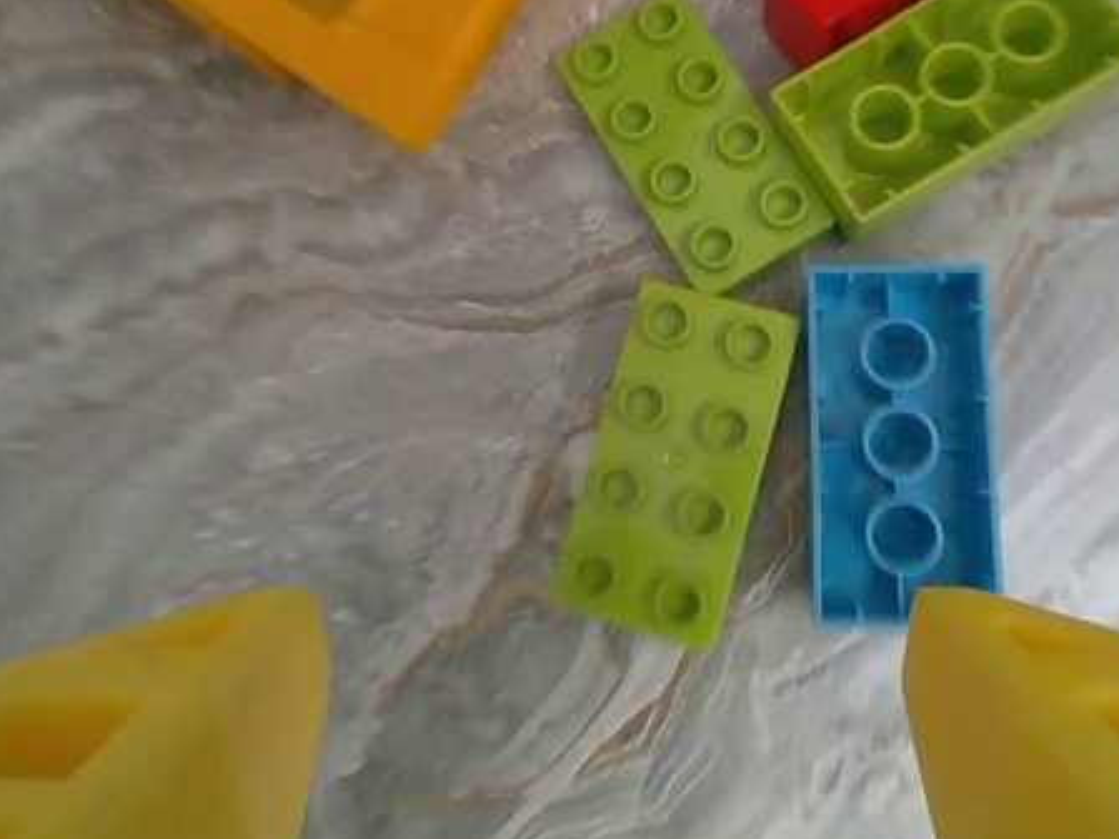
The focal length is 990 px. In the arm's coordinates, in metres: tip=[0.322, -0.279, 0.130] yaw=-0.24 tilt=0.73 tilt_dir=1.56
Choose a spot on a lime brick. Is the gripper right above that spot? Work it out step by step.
Lime brick: at (677, 459)
Where the gripper would land: (708, 592)
Offset right in the picture ≈ -0.006 m
Offset up in the picture ≈ 0.023 m
Picture right, in the arm's axes = (cos(yaw), sin(yaw)) = (cos(-0.24), sin(-0.24)) = (0.971, -0.238)
Picture up, in the arm's axes = (-sin(yaw), cos(yaw)) = (0.238, 0.971)
Move = offset right × picture right + offset up × picture up = -0.006 × (0.971, -0.238) + 0.023 × (0.238, 0.971) = (0.000, 0.024) m
Goal = tip + move = (0.322, -0.279) + (0.000, 0.024) = (0.322, -0.255) m
Length of the move = √(0.000² + 0.024²) = 0.024 m
Lined up (within 0.02 m)? 0.024 ≥ 0.02, so no
